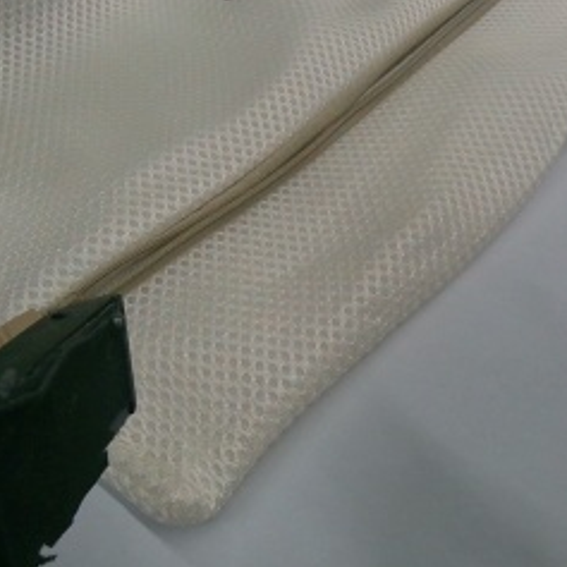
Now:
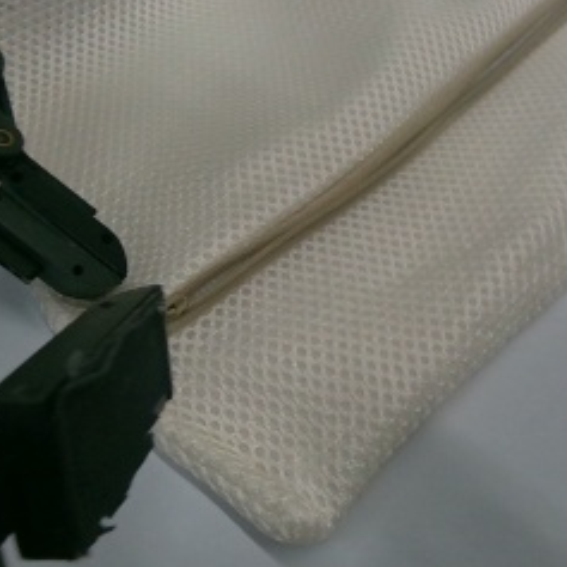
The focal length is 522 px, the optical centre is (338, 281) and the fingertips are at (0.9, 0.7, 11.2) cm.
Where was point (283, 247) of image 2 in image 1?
[183, 246]
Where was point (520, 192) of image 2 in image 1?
[412, 185]
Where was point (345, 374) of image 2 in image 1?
[234, 362]
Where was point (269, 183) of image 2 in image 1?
[168, 182]
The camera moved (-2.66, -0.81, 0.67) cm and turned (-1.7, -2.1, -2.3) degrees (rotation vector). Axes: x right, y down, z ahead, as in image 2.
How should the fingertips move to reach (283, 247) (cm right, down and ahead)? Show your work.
Same point in image 1: (183, 246)
Lens distortion: small
With the camera's turn undone = (183, 246) rotated by (1.7, 2.1, 2.3) degrees = (205, 225)
Parallax in x = 205 - 283 = -78 px
Pixels from centre = 205 - 338 = -133 px
Depth = (focal length · move right - pixels from centre · move ahead) / parallax = (522 · (-2.66) - (-133) · 0.67) / (-78) = (-1388.52 - (-89.11)) / (-78) = -1299.41 / (-78) = 16.7 cm
Right of the camera = (x - centre x) · depth / focal length = (283 - 338) · 16.7 / 522 = -1.8 cm
Down from the camera = (y - centre y) · depth / focal length = (247 - 281) · 16.7 / 522 = -1.1 cm
From the fingertips = (right, down, depth) - fingertips = (-1.8, -1.1, 16.7) - (0.9, 0.7, 11.2) = (-2.7, -1.8, 5.5) cm
Would the fingertips close on that exact spot? no
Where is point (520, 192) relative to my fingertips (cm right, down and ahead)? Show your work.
Same point in image 1: (412, 185)
Lens distortion: small
With the camera's turn undone = (412, 185) rotated by (1.7, 2.1, 2.3) degrees = (436, 172)
Parallax in x = 436 - 520 = -84 px
Pixels from centre = 436 - 338 = 98 px
Depth = (focal length · move right - pixels from centre · move ahead) / parallax = (522 · (-2.66) - 98 · 0.67) / (-84) = (-1388.52 - 65.66) / (-84) = -1454.18 / (-84) = 17.3 cm
Right of the camera = (x - centre x) · depth / focal length = (520 - 338) · 17.3 / 522 = 6.0 cm
Down from the camera = (y - centre y) · depth / focal length = (192 - 281) · 17.3 / 522 = -2.9 cm
From the fingertips = (right, down, depth) - fingertips = (6.0, -2.9, 17.3) - (0.9, 0.7, 11.2) = (5.1, -3.6, 6.1) cm
Would the fingertips close on that exact spot? no
